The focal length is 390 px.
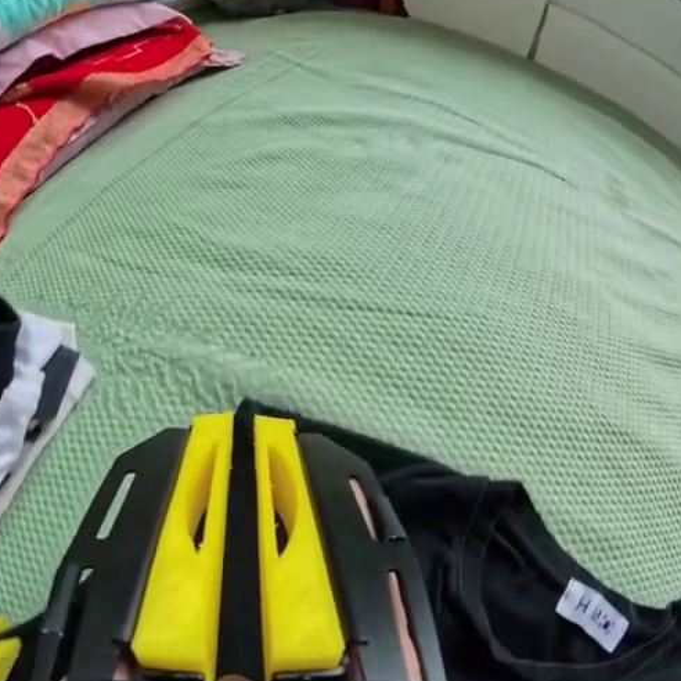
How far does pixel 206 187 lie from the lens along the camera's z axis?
0.36 m

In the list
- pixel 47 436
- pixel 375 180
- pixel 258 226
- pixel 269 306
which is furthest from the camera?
pixel 375 180

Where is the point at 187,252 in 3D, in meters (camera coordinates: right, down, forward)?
(-0.119, -0.075, 0.299)

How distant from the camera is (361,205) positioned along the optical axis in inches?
13.74

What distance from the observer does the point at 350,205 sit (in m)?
0.35

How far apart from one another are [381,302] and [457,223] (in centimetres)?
13.1

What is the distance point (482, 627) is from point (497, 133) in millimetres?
558

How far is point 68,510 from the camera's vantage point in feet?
0.56

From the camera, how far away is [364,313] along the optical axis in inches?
10.65

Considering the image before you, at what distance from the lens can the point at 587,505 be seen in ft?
0.70

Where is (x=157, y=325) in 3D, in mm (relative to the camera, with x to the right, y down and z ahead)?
(-125, -14, 251)

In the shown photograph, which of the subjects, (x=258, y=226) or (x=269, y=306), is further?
(x=258, y=226)

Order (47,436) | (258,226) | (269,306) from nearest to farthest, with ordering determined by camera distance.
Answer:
(47,436)
(269,306)
(258,226)

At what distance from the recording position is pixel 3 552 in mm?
149

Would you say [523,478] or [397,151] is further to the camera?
[397,151]

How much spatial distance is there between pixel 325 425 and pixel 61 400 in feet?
0.54

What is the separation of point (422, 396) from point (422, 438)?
0.092 ft

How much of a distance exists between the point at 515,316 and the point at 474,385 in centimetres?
7.9

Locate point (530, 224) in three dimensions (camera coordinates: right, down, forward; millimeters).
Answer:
(190, -120, 372)

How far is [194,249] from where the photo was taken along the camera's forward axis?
301 mm

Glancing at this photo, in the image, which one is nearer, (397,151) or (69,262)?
(69,262)

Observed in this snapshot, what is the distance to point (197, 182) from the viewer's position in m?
0.36
